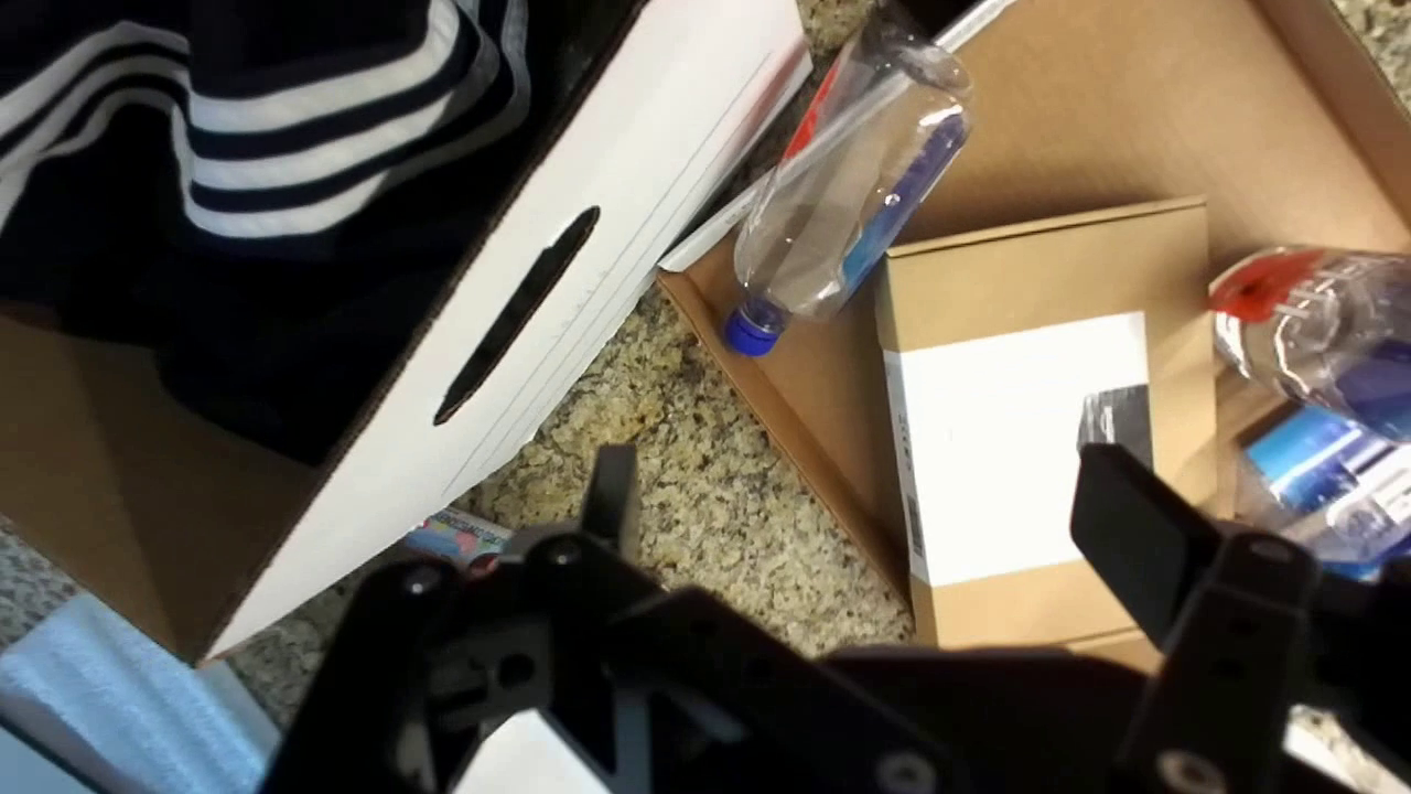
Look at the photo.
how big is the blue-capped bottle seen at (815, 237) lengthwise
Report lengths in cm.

It comes to about 18.3 cm.

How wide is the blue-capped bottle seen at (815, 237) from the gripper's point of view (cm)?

Looks like 6.6 cm.

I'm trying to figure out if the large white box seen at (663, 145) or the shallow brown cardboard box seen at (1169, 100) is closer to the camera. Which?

The large white box is closer to the camera.

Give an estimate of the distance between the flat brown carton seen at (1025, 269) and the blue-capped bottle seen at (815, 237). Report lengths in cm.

approx 10.7 cm

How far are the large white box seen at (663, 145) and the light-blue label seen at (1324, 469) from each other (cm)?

Somewhere around 34.7 cm.

